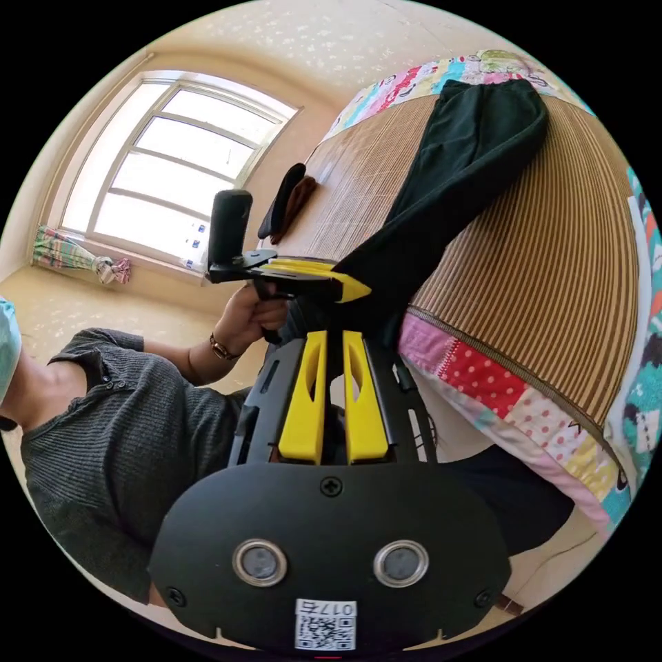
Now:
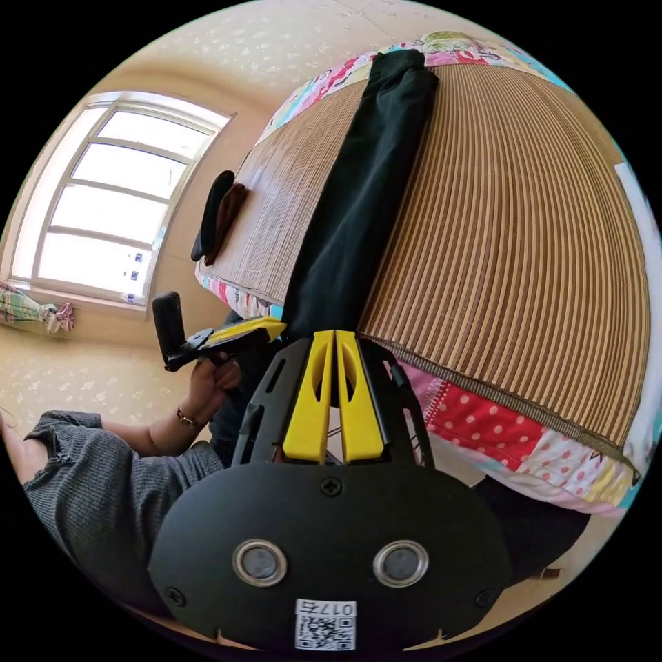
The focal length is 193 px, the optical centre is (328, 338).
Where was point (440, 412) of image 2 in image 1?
[451, 363]
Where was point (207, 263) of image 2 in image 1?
[273, 242]
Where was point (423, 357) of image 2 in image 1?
[444, 321]
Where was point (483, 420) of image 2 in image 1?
[480, 371]
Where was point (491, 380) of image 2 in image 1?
[488, 341]
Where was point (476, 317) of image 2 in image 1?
[481, 299]
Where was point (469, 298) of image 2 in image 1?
[478, 287]
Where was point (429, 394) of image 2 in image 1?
[445, 348]
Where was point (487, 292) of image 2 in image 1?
[491, 285]
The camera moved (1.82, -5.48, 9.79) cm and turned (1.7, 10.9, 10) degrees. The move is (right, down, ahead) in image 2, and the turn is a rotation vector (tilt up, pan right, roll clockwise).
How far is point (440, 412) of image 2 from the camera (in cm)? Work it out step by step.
Match in image 1: (451, 363)
Lens distortion: too large to triangulate
Depth ≈ 15.8 cm
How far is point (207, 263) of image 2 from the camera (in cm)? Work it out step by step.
Match in image 1: (273, 242)
Lens distortion: too large to triangulate
Depth ≈ 68.9 cm
